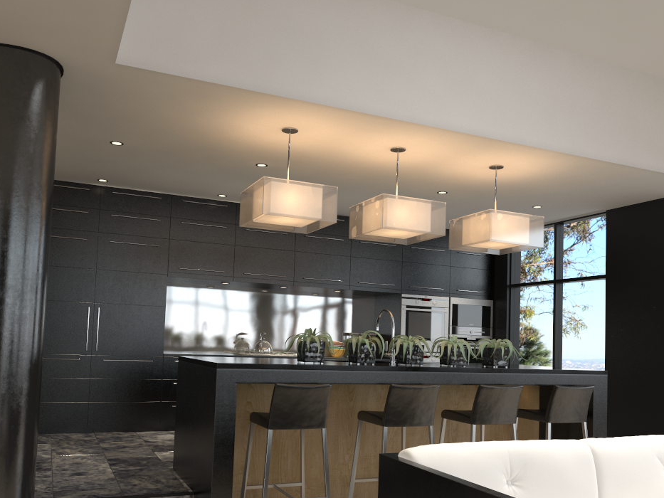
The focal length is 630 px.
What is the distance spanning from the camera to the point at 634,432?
620 cm

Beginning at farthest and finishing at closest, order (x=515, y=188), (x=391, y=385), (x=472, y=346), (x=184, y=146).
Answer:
(x=472, y=346), (x=515, y=188), (x=184, y=146), (x=391, y=385)

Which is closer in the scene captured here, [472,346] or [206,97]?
[206,97]

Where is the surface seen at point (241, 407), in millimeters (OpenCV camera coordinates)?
(-621, 1087, 4233)

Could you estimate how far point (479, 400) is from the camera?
14.0 feet

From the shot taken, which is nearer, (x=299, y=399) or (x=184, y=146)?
(x=299, y=399)

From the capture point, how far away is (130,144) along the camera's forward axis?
5100 millimetres

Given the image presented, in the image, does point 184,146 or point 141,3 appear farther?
point 184,146

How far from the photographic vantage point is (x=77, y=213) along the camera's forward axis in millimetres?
6334

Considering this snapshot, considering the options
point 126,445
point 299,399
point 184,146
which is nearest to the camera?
point 299,399

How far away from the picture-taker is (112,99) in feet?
13.7

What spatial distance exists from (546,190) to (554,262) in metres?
1.70

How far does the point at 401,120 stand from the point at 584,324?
13.1ft

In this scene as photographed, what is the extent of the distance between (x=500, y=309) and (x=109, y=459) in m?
5.32

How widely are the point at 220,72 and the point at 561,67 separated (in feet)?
8.98

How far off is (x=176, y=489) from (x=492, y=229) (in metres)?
3.01

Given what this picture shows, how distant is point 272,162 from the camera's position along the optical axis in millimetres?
5474

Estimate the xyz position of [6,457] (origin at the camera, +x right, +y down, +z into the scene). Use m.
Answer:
(-1.70, 1.08, 3.17)

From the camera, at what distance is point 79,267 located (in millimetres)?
6274

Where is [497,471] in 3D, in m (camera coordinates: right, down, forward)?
(0.70, 0.94, 2.59)

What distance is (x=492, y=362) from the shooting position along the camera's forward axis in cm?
475

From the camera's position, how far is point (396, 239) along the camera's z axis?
521 centimetres

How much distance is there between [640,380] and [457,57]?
3.79 metres
